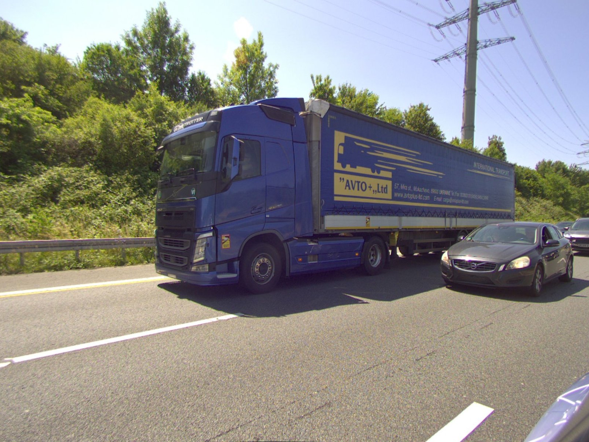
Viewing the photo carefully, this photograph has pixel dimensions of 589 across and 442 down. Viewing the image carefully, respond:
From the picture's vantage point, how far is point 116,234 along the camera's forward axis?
43.5ft

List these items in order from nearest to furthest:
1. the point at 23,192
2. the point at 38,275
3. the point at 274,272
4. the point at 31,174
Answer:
the point at 274,272
the point at 38,275
the point at 23,192
the point at 31,174

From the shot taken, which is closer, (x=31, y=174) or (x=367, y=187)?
(x=367, y=187)

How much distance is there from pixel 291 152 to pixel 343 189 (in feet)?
5.75

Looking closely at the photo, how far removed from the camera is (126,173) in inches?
629

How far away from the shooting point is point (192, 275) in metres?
6.99

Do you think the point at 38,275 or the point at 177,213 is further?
the point at 38,275

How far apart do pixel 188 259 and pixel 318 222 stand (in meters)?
2.98

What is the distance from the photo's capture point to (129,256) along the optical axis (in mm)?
11560

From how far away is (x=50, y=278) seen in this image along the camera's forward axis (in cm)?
832

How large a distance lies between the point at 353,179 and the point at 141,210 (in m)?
9.25

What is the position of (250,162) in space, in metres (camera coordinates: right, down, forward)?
(-0.92, -1.17, 7.60)

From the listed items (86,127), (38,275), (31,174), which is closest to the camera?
(38,275)

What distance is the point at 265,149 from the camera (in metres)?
7.37

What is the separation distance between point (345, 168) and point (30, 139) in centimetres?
1353

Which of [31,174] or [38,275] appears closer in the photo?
[38,275]

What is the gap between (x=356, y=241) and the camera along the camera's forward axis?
9.16m

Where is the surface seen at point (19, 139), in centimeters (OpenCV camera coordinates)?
(-1144, -326, 1462)

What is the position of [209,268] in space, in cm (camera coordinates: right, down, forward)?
(-157, 84, 667)

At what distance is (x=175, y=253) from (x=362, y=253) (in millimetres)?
4491

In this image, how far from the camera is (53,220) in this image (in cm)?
1237

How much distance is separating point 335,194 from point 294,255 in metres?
1.80

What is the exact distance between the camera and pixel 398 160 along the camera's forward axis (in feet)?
34.2
